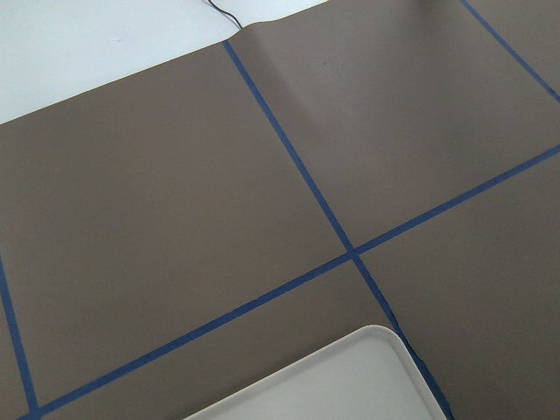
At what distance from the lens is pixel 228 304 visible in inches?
19.11

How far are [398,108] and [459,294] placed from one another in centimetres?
27.7

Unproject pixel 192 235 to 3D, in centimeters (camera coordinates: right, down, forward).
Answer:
(-11.3, 3.0, 51.9)

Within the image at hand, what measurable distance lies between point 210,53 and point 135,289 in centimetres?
37.7

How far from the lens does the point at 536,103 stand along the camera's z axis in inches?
23.66

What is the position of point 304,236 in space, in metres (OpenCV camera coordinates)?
(0.031, 0.031, 0.519)

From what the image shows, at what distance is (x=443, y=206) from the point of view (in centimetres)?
53.6

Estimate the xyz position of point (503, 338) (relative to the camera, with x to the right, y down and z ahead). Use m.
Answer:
(0.258, 0.146, 0.470)

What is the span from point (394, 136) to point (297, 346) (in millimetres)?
320

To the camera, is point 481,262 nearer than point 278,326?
No

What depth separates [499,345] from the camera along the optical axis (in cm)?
46.7

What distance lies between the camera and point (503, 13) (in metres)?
0.674

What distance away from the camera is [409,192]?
0.544 m

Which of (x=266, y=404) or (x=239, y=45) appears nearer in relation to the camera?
(x=266, y=404)

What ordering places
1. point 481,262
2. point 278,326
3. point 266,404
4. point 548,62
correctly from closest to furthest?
point 266,404 → point 278,326 → point 481,262 → point 548,62

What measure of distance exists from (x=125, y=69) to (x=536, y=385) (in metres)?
0.794

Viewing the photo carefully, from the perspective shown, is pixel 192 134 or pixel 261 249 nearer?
pixel 261 249

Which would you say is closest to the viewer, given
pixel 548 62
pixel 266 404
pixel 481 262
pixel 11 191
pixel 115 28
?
pixel 266 404

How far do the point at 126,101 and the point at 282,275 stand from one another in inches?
13.67

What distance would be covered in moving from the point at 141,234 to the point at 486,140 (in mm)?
490

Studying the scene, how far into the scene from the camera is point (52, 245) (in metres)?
0.514

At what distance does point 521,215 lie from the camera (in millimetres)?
531

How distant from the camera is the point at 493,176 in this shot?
55.4 cm
